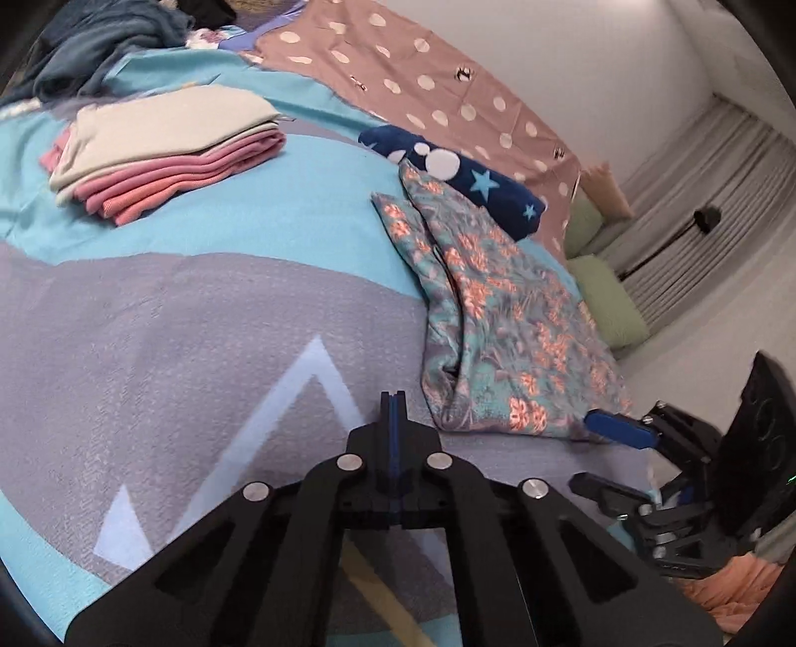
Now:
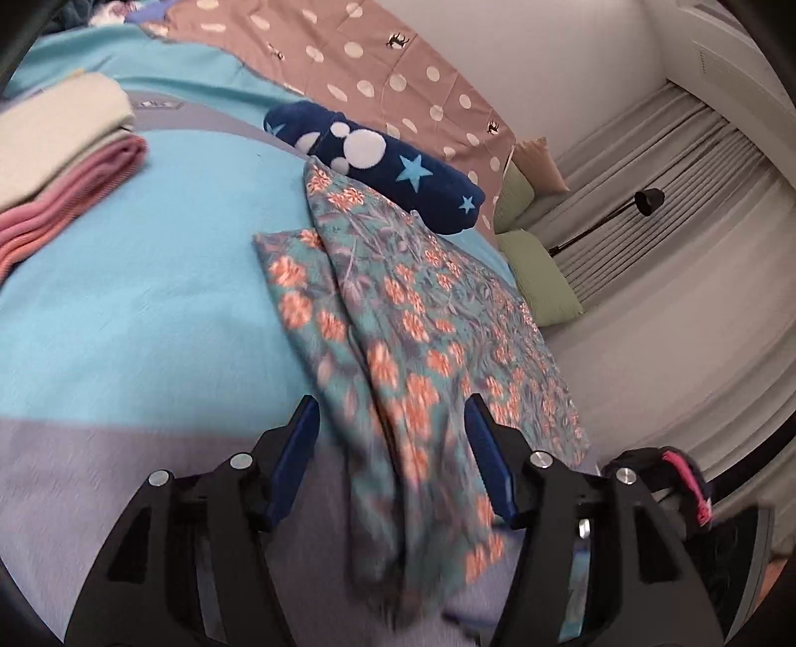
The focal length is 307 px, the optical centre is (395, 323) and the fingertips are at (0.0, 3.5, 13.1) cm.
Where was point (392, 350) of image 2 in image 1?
[462, 261]
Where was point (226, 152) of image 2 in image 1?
[341, 152]
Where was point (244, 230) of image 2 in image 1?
[362, 193]
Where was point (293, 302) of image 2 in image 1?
[399, 225]
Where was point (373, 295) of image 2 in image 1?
[450, 234]
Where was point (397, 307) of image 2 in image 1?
[466, 250]
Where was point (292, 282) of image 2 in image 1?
[398, 217]
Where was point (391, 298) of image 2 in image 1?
[462, 243]
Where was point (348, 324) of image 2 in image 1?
[433, 244]
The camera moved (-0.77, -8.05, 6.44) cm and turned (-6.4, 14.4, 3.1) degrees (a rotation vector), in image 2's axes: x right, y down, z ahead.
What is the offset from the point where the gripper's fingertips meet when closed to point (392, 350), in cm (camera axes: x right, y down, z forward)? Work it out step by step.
Match in image 1: (462, 261)
Lens distortion: small
Without the rotation = (462, 261) rotated by (6.4, -14.4, -3.1) degrees = (380, 224)
Shift in y = 224 − 350 = -126 px
Pixels from centre = 224 − 323 = -99 px
Depth = (focal length × move down − pixels from centre × move ahead) / shift = (307 × (-8.05) − (-99) × 6.44) / (-126) = (-2471.35 − (-637.56)) / (-126) = -1833.79 / (-126) = 14.6 cm
Right of the camera = (x − centre x) × depth / focal length = (392 − 395) × 14.6 / 307 = -0.1 cm
Down from the camera = (y − centre y) × depth / focal length = (350 − 323) × 14.6 / 307 = 1.3 cm
Offset = (right, down, depth) − fingertips = (-0.1, 1.3, 14.6) − (0.0, 3.5, 13.1) = (-0.1, -2.2, 1.5) cm
Between the fingers? no
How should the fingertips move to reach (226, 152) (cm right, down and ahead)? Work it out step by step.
Match in image 1: (341, 152)
Lens distortion: too large to triangulate
Estimated depth ≈ 18.4 cm
Right of the camera ≈ -13.1 cm
Down from the camera ≈ -13.2 cm
Offset = (right, down, depth) − fingertips = (-13.1, -13.2, 18.4) − (0.0, 3.5, 13.1) = (-13.1, -16.7, 5.3) cm
Between the fingers? no
